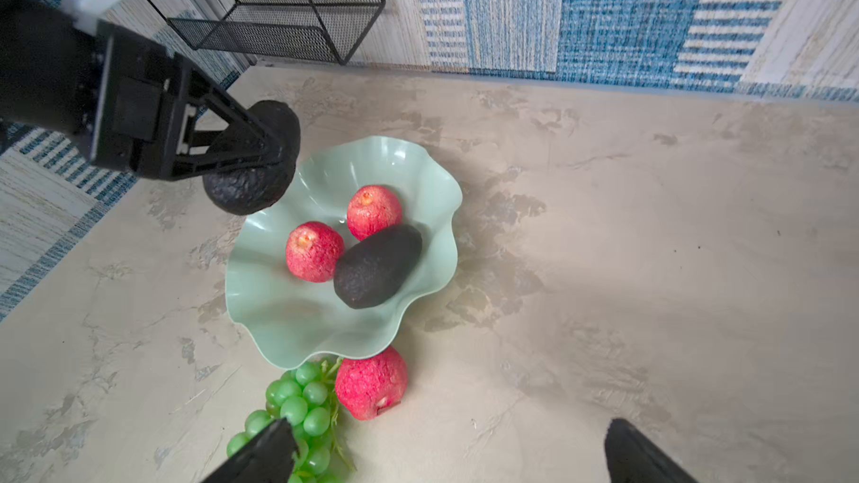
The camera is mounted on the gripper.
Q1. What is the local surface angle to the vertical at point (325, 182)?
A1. About 38 deg

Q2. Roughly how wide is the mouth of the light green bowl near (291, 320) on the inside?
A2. About 211 mm

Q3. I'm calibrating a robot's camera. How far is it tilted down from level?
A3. About 53 deg

